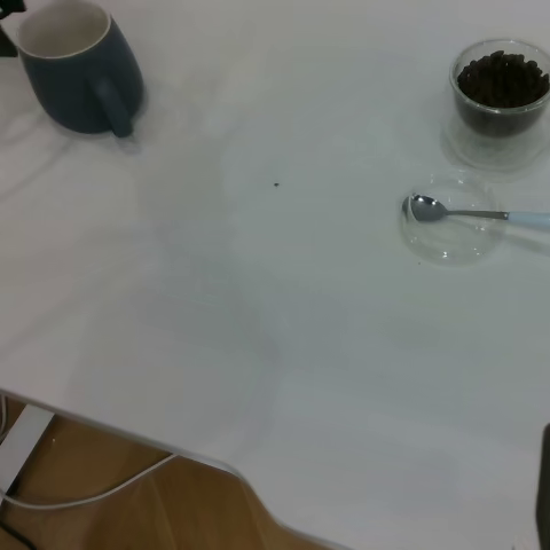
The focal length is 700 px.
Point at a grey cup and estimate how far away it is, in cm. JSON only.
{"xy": [79, 67], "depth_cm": 57.1}
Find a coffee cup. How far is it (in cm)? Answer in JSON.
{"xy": [503, 101], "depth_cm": 56.3}
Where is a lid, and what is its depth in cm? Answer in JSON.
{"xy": [452, 225], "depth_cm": 57.0}
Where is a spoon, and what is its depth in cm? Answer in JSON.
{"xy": [494, 214], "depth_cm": 57.4}
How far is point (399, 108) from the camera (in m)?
0.64
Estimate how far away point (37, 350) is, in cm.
52.5
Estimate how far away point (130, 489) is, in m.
1.33
